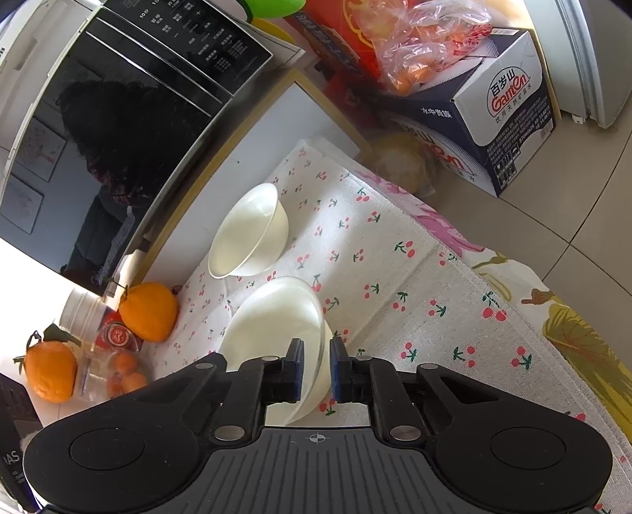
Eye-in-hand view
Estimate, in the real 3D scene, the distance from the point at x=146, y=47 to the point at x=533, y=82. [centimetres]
Around 60.8 cm.
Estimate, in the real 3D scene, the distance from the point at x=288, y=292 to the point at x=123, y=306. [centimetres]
Around 34.9 cm.
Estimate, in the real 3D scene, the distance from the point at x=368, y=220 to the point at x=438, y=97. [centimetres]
Around 29.6 cm.
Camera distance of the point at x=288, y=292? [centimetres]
Around 17.8 cm.
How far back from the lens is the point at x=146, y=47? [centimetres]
Around 25.3 cm.
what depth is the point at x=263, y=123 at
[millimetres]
Around 410 mm.
